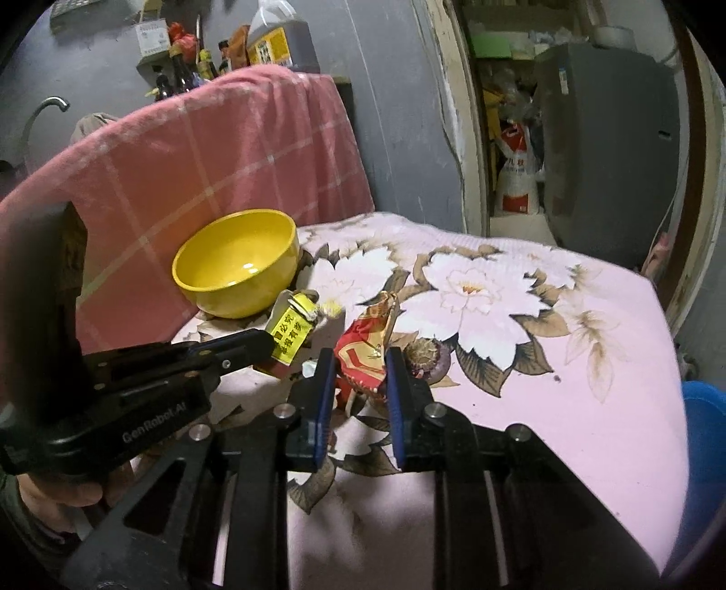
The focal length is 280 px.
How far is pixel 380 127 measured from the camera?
0.542 m

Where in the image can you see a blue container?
[706,431]

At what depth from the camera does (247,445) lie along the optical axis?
0.202 feet

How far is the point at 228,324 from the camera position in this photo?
0.849 ft

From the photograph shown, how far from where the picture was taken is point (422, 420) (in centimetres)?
7.4

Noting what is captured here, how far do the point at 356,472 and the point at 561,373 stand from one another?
5.15 inches

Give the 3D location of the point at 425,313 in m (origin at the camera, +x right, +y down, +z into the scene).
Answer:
(0.049, 0.018, 0.198)

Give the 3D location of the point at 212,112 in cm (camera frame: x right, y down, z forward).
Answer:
(-17.2, -20.7, 24.8)

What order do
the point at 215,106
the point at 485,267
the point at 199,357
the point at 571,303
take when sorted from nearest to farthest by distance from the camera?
1. the point at 199,357
2. the point at 571,303
3. the point at 485,267
4. the point at 215,106

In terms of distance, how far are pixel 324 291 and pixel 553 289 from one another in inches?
7.75

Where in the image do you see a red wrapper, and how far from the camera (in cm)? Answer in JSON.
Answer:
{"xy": [368, 347], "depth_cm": 12.2}

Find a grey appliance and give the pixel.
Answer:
(604, 136)

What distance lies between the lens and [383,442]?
5.66 inches

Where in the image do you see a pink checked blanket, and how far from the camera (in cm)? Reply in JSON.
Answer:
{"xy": [204, 150], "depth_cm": 25.7}

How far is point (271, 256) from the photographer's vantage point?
32.3 cm

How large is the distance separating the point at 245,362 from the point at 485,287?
16.8 centimetres

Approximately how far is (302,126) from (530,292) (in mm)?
387

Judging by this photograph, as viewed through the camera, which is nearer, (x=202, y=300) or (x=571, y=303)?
(x=571, y=303)

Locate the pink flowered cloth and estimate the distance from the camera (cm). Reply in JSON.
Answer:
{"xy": [567, 363], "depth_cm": 12.7}

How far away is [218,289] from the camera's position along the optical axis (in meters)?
0.212

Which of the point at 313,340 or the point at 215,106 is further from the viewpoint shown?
the point at 215,106

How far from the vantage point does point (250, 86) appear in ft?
0.917
